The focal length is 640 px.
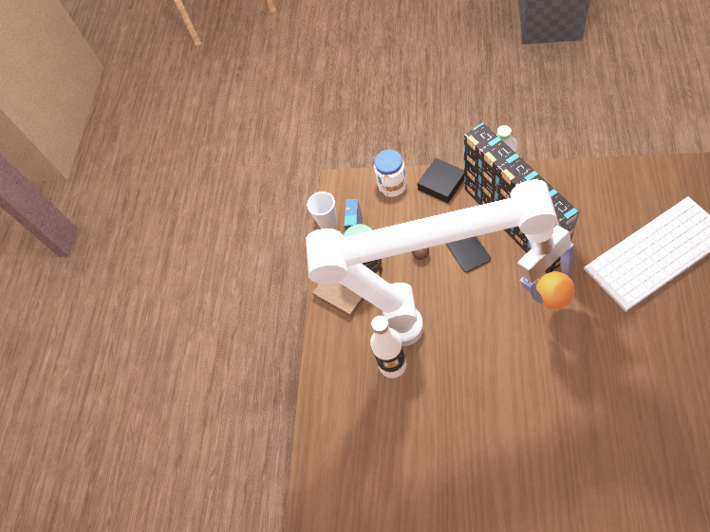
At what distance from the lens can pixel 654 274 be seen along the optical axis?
1374mm

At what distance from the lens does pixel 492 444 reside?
127.5 cm

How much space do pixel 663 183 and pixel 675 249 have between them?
18.6 centimetres

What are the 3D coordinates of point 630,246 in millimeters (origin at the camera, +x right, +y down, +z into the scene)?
(609, -44, 1411)

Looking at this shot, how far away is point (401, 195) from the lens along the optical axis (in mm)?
1588

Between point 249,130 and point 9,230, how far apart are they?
105.8 cm

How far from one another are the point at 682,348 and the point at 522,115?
1.42 metres

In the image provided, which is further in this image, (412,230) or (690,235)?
(690,235)

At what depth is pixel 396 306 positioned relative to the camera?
126.9 cm

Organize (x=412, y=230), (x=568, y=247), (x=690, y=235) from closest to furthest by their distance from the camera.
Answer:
(x=412, y=230), (x=568, y=247), (x=690, y=235)

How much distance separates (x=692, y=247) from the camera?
1.39 m

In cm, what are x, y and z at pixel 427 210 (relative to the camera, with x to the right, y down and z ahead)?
(17.6, -13.6, 155.7)

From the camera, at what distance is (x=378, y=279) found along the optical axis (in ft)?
3.96

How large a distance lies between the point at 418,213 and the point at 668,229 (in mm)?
562

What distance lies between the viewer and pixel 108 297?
240.3cm

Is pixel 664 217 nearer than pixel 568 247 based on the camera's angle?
No

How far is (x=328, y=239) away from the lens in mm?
1090

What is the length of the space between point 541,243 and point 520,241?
281 millimetres

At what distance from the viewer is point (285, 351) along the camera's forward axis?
218.7cm

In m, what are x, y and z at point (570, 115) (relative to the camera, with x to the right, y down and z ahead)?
(0.832, -0.581, 2.465)

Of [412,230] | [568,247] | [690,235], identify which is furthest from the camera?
[690,235]

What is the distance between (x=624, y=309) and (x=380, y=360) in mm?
536
